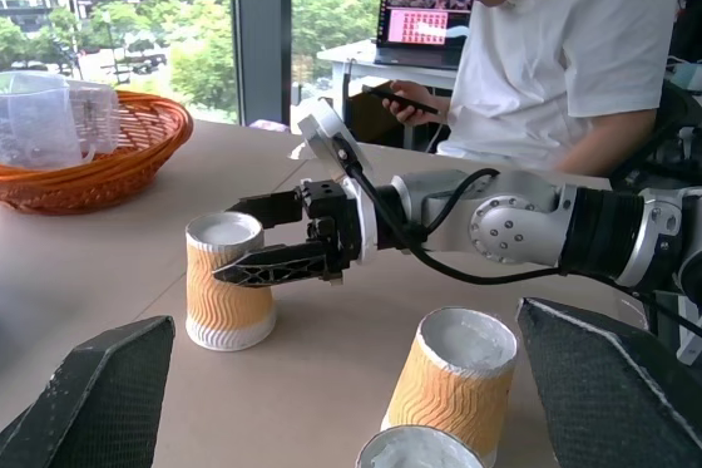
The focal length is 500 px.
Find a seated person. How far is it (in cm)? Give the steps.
Pixel: (552, 75)
Edge pixels: (391, 87), (661, 87)
Apparent size = 661 - 391 = 270 px
True size ≈ 47.0 cm
Distance from the camera = focal length * true size / apparent size = 500 * 47.0 / 270 = 87.0 cm
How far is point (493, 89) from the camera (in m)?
0.932
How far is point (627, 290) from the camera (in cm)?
33.6
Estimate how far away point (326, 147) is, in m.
0.339
